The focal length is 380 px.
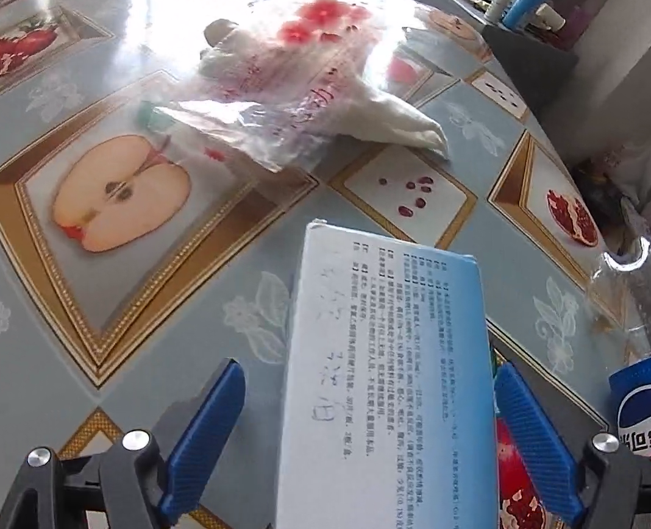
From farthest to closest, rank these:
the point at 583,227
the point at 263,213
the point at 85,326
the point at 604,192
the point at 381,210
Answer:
1. the point at 604,192
2. the point at 583,227
3. the point at 381,210
4. the point at 263,213
5. the point at 85,326

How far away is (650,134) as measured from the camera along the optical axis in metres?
1.007

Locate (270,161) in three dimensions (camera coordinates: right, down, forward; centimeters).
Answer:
(-2.4, -4.5, 15.8)

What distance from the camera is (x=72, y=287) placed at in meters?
0.122

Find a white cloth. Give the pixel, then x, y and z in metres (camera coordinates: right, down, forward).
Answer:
(401, 121), at (0.041, -0.080, 0.196)

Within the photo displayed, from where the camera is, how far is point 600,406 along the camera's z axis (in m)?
0.156

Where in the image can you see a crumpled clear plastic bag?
(292,103)

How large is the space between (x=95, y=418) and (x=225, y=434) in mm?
51

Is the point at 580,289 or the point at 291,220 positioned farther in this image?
the point at 580,289

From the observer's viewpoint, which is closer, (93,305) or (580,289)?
(93,305)

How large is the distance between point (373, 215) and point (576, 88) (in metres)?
1.342

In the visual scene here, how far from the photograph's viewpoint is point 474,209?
0.666ft

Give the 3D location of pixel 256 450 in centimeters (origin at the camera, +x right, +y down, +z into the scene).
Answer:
(-2.4, 6.2, 11.3)

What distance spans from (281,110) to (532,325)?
0.166 metres

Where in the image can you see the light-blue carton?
(387, 433)

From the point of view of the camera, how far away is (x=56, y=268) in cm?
12.3

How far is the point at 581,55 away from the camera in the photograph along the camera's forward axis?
0.966m

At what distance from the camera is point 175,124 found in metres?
0.176

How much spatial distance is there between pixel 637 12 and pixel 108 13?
143.0 cm

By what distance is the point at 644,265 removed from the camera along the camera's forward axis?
149 millimetres
